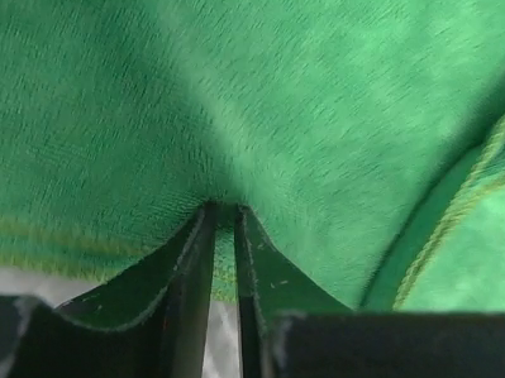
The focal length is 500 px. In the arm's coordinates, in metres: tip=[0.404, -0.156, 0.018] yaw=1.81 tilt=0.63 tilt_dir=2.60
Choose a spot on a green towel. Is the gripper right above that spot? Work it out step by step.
Green towel: pixel (95, 43)
Going straight down, the gripper lands at: (221, 216)
Gap right in the picture: about -0.031 m
Gap up in the picture: about 0.055 m
Picture right, in the arm's axes = (cos(yaw), sin(yaw)) = (cos(1.81), sin(1.81)) = (-0.237, 0.972)
Picture up, in the arm's axes = (-sin(yaw), cos(yaw)) = (-0.972, -0.237)
Move = gap right * picture right + gap up * picture up = -0.031 * (-0.237, 0.972) + 0.055 * (-0.972, -0.237) = (-0.046, -0.043) m
New position = tip + move = (0.404, -0.156) + (-0.046, -0.043) = (0.358, -0.199) m
Distance to move = sqrt((-0.046)^2 + (-0.043)^2) = 0.063 m
Lined up (within 0.02 m)? 0.063 >= 0.02, so no
